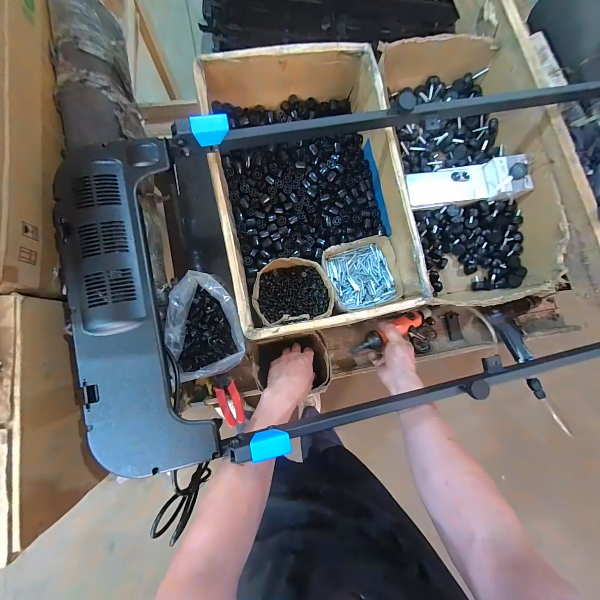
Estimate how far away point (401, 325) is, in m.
0.589
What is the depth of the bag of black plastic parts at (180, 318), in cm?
48.7
